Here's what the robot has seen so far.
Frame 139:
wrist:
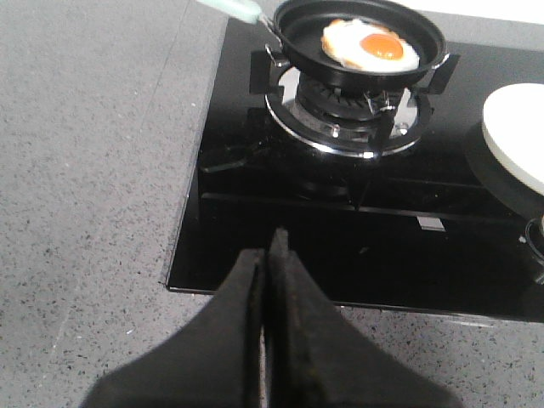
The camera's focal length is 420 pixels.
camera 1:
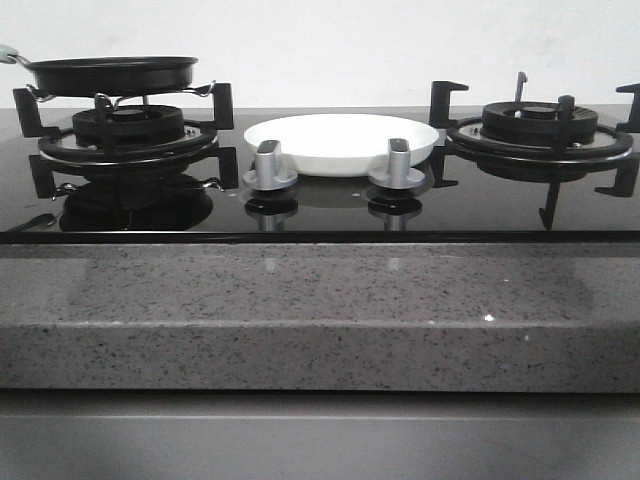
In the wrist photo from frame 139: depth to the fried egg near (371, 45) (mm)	400
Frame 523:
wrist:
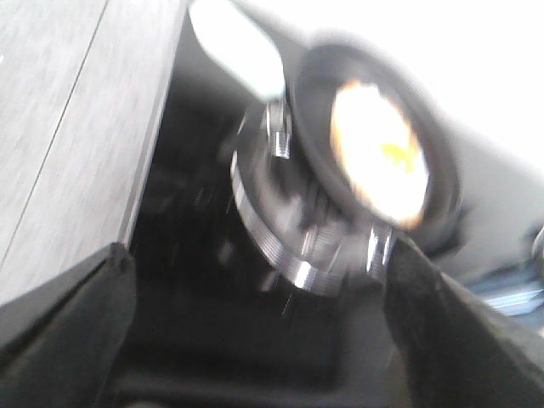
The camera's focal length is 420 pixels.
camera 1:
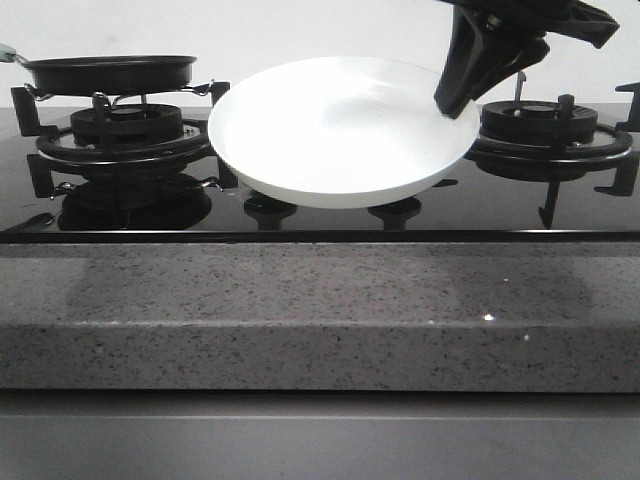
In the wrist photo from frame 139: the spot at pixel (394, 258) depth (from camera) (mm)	329
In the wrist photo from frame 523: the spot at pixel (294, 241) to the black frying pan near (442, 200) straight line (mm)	123
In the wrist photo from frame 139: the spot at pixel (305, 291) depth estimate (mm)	88
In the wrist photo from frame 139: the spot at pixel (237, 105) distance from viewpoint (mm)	440
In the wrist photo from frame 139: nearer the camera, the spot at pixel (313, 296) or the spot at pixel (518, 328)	spot at pixel (313, 296)
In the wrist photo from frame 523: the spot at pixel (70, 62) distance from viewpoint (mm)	298
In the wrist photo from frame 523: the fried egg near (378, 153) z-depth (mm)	324
